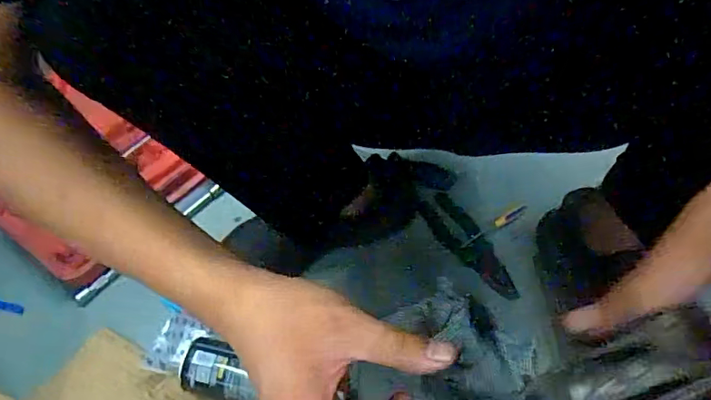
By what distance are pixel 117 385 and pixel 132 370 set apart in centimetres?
2.2

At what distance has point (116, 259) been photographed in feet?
1.08

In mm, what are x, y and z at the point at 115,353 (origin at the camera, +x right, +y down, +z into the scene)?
(-301, 193, 663)

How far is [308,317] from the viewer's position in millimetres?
290

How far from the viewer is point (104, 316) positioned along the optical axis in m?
0.73

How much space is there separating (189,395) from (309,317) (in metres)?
0.40

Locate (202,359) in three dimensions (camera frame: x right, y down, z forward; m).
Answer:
(-0.171, 0.179, 0.584)

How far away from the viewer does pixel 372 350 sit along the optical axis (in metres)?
0.28

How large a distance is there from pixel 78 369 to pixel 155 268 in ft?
1.45

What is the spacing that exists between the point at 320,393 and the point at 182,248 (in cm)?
11.8

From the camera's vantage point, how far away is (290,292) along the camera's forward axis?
0.975 ft

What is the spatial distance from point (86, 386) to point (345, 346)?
507mm

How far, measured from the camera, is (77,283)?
76.1 centimetres

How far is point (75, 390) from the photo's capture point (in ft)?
2.12

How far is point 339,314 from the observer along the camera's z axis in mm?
290

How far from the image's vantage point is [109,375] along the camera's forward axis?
649mm

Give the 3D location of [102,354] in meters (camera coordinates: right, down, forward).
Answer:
(-0.319, 0.195, 0.666)
